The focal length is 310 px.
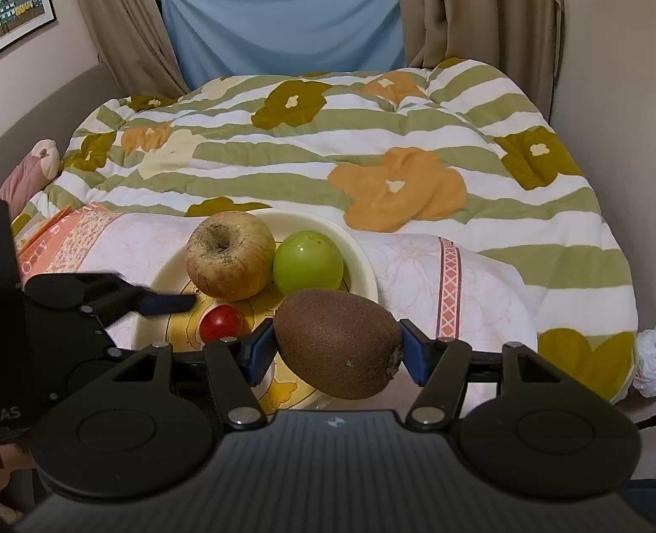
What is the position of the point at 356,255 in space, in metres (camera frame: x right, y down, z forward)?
(0.021, -0.008, 0.232)

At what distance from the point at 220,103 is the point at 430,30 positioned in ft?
2.627

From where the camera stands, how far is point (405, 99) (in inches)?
32.24

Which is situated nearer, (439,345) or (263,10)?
(439,345)

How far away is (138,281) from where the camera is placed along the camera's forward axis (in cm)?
29.9

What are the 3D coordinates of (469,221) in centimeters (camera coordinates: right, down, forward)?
(25.0, -7.8, 50.9)

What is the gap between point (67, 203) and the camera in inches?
30.63

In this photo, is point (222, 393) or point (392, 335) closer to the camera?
point (222, 393)

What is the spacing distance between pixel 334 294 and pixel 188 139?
95.6 cm

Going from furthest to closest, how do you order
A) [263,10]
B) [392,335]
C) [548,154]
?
1. [263,10]
2. [548,154]
3. [392,335]

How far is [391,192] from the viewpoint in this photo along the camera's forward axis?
0.579m

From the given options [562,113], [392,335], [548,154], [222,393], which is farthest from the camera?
[562,113]

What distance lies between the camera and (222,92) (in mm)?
1046

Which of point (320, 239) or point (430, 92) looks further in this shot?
point (430, 92)

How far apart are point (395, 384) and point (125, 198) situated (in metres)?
0.927

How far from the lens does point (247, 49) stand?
3.927 feet

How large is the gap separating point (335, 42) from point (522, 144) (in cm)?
96.5

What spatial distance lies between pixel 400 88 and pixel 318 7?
61.9cm

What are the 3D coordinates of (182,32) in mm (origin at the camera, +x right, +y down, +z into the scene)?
(-758, -1180, 1131)

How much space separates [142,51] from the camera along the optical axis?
107.1 centimetres

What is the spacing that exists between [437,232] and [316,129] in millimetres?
415

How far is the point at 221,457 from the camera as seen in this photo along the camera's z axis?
0.045 m

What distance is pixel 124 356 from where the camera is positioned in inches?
4.90
